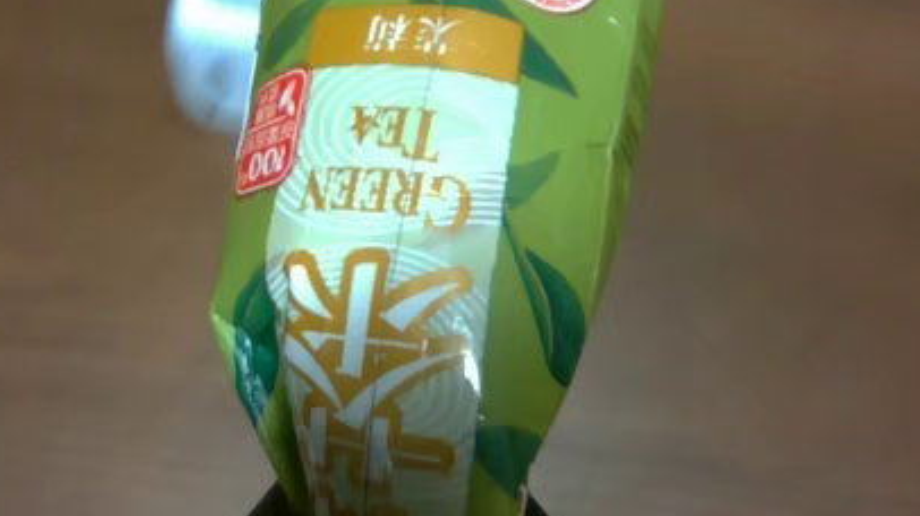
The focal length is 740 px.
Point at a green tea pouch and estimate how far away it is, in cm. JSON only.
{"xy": [461, 7], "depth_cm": 7.8}
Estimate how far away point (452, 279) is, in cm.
7.0
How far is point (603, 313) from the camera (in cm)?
31.7
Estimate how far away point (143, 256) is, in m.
0.32
